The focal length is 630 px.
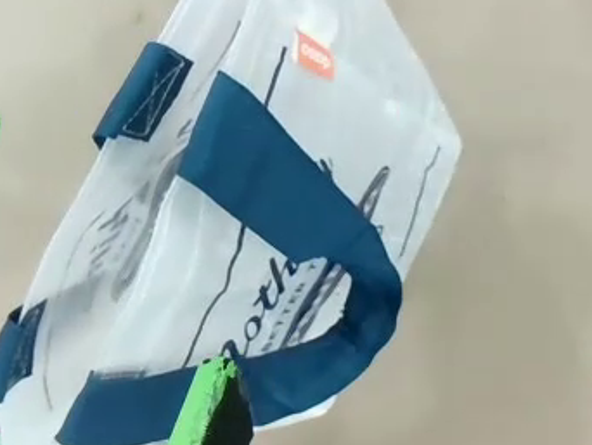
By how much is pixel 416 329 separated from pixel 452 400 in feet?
0.212

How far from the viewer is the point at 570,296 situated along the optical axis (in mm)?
449

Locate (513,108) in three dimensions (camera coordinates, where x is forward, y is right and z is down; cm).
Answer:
(46.3, 16.9, -9.0)

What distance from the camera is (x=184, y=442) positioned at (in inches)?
4.30

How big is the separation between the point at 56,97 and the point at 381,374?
1.280 feet

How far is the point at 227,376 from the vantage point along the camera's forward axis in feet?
0.442

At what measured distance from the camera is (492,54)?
18.43 inches

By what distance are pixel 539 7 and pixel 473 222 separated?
0.605ft

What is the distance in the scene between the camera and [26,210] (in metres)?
0.567

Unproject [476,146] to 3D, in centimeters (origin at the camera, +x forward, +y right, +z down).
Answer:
(46.9, 14.0, -5.9)

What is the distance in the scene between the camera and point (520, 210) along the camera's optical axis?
0.460 m

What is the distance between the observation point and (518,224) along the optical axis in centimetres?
46.0

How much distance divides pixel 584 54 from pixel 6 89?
1.771 feet

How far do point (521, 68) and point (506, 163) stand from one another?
3.08 inches

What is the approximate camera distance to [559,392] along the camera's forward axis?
449mm

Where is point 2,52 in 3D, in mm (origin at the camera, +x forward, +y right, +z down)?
(583, -306, -172)

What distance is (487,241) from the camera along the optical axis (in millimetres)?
466

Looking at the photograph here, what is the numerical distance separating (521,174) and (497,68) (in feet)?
0.284
